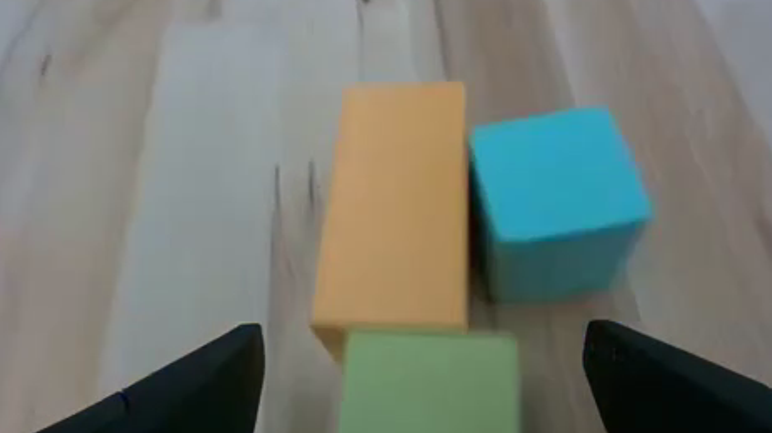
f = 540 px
Input: Relative to the TCP, is the light blue bar block @ (559,184) off to the right? (yes/no)
Output: yes
Input: how far to the orange block @ (392,265) from the fingertips
No need to be exact.
Output: 2 centimetres
Input: Check the distance from my fingertips to the green block @ (429,420). No need to be exact.
Output: 2 centimetres
